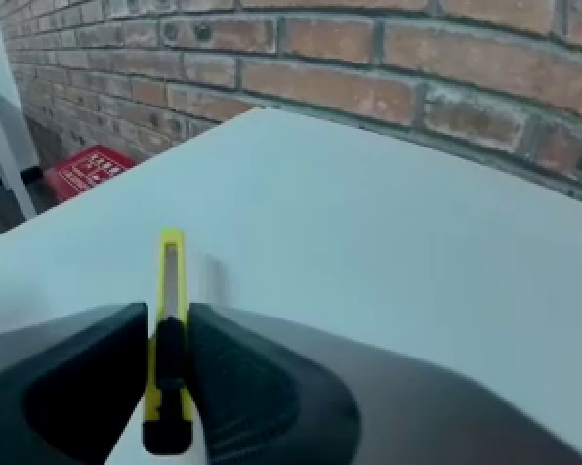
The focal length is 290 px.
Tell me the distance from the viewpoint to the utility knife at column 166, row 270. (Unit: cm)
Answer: 13.2 centimetres
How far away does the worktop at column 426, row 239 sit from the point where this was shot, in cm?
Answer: 23.1 centimetres
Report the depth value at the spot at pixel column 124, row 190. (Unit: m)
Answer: 0.224 metres
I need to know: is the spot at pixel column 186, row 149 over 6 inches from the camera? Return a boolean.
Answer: True
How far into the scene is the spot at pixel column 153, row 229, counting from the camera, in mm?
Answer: 198 millimetres
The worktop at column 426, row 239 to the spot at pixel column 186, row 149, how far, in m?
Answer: 0.235 metres
